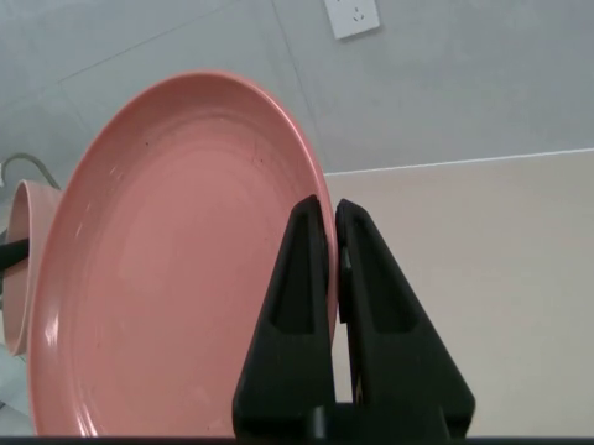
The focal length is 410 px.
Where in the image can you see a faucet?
(37, 165)

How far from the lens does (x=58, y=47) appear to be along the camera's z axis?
102.3 centimetres

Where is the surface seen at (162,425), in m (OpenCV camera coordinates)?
(-0.051, 0.077, 0.152)

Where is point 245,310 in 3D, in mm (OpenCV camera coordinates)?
(-19, 32, 144)

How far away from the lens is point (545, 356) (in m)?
0.37

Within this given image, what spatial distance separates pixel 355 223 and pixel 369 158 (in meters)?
0.75

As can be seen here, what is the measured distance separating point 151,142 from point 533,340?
39.5 cm

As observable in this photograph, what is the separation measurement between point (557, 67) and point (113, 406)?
0.70 m

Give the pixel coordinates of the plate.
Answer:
[166,247]

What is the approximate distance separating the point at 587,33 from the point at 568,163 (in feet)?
0.60

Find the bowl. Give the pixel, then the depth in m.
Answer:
(19, 267), 0.386 m

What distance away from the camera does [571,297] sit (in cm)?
41.5

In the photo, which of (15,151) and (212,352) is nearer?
(212,352)

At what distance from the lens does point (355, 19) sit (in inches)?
26.50

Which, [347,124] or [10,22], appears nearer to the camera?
[347,124]

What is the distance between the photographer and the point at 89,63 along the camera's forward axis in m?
1.01

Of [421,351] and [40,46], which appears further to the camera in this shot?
[40,46]

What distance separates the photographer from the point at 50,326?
0.595ft

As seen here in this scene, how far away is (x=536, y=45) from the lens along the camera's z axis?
0.58 m

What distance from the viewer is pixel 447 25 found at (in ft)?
2.03
